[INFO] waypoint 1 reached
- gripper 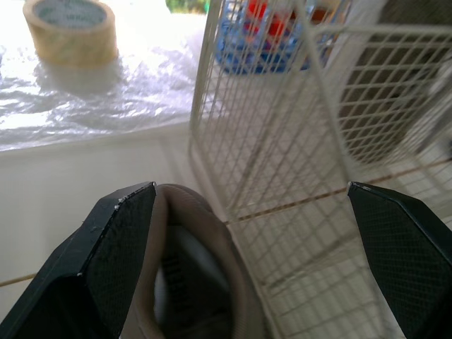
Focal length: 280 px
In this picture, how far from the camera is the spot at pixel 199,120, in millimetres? 275 mm
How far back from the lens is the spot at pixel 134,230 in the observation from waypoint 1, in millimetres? 79 mm
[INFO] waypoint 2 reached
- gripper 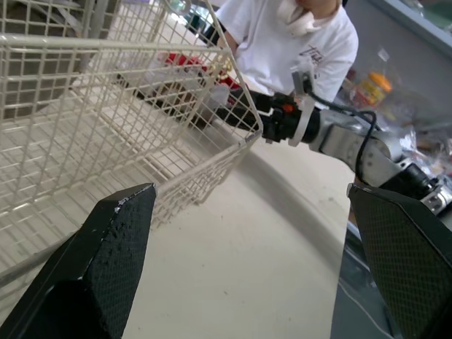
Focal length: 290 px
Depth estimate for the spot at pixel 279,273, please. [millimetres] 277 mm
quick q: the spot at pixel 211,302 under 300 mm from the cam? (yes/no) yes
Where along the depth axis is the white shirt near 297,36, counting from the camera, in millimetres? 943 mm
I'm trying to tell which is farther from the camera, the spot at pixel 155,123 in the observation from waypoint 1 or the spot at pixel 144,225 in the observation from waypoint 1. the spot at pixel 155,123 in the observation from waypoint 1
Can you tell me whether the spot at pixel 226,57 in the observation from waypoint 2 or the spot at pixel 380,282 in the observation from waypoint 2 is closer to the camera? the spot at pixel 380,282 in the observation from waypoint 2
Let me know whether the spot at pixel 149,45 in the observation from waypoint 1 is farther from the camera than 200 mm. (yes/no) yes
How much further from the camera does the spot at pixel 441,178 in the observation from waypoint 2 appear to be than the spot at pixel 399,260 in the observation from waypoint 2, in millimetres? 245 mm
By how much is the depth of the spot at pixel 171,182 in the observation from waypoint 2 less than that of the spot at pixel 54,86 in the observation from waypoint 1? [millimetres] 86 mm
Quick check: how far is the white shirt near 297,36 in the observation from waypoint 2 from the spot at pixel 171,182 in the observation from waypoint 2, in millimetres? 928 mm
